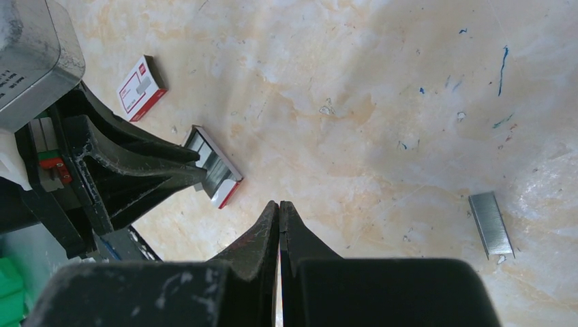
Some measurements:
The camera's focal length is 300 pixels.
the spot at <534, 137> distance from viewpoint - 14.8cm
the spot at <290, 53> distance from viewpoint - 21.4cm
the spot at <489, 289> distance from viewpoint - 17.2cm
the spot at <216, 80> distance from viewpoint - 25.8cm
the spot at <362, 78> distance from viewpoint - 18.9cm
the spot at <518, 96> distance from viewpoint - 14.9cm
